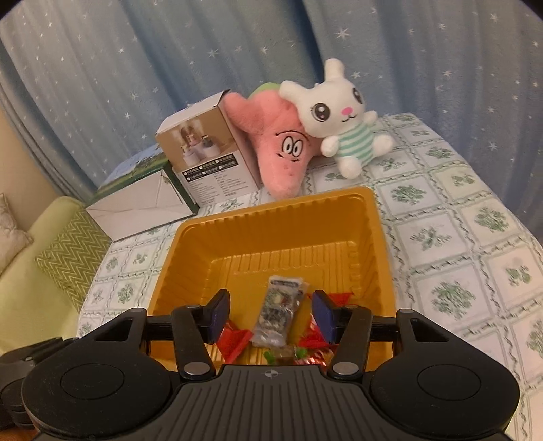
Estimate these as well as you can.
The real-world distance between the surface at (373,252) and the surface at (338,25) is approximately 0.472 metres.
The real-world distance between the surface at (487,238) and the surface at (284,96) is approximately 0.361 metres.
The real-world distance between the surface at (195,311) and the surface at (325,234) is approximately 0.242 metres.
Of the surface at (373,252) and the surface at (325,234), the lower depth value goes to the surface at (373,252).
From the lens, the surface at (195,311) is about 0.095 metres away.
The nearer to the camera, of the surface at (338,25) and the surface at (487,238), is the surface at (487,238).
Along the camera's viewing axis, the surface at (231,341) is 0.256 metres out.
